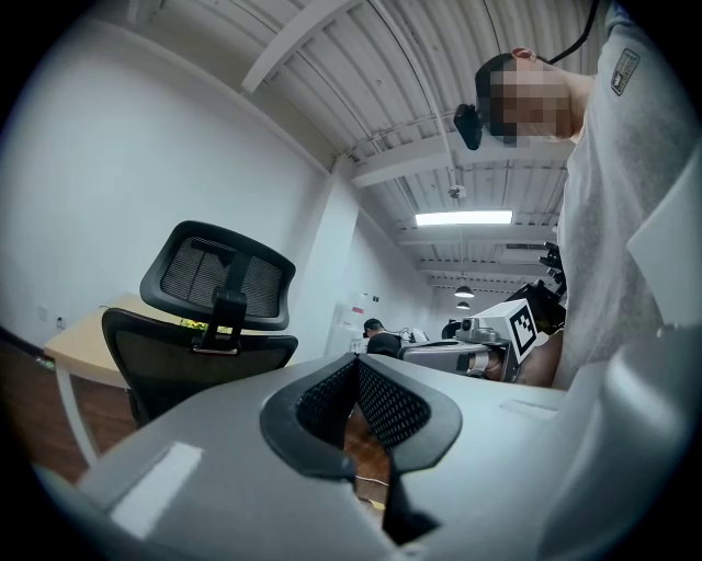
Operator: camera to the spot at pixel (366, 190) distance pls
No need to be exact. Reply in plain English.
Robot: Seen from the camera, the spot at pixel (366, 190) lies at a depth of 2.4 metres.
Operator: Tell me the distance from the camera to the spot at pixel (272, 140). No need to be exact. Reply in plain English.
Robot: By my estimate, the spot at pixel (272, 140) is 1.3 metres from the camera.
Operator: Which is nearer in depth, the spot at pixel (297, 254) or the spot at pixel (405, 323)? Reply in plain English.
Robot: Of the spot at pixel (405, 323) and the spot at pixel (297, 254), the one nearer the lens is the spot at pixel (297, 254).
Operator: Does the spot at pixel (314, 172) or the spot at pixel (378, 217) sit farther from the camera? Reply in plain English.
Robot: Comparing the spot at pixel (314, 172) with the spot at pixel (378, 217), the object at greater depth is the spot at pixel (378, 217).
